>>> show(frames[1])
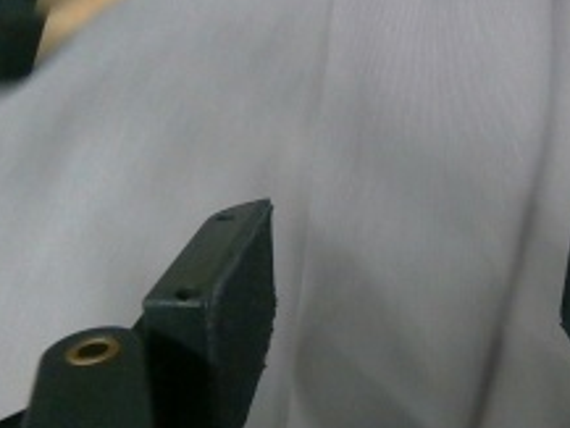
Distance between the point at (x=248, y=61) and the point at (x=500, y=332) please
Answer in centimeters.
Roughly 10.5 cm.
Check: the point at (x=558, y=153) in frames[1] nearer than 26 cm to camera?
Yes.
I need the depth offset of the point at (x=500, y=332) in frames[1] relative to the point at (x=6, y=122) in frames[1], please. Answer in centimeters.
Roughly -6.9 cm.
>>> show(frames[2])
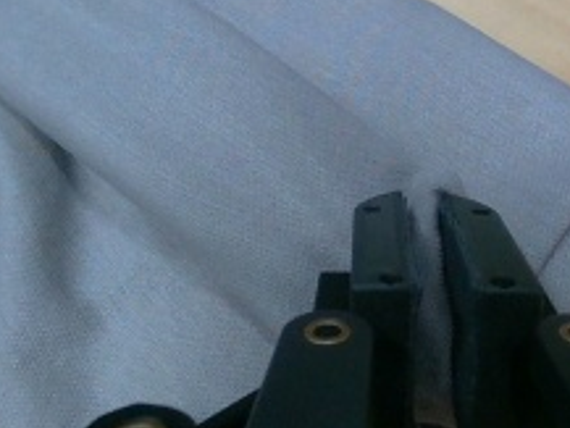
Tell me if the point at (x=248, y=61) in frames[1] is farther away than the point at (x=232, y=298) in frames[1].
Yes.
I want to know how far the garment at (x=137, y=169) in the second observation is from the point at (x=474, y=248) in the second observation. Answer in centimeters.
Roughly 6.4 cm.
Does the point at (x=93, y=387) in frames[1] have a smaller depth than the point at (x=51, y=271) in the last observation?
Yes.
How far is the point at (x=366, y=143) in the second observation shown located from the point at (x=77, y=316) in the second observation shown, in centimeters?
Roughly 6.0 cm.
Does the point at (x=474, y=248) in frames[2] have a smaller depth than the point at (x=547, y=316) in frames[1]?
Yes.
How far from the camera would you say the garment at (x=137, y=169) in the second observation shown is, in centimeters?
Roughly 11.1 cm.
